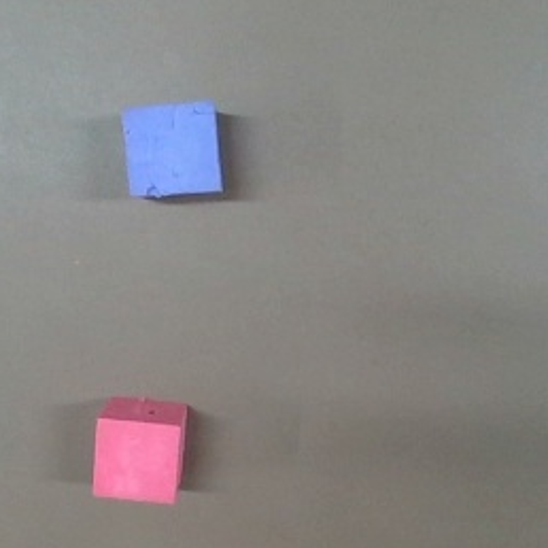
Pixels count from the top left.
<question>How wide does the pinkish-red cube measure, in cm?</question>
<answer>6.1 cm</answer>
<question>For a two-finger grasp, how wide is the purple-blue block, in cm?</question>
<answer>Maybe 6.1 cm.</answer>
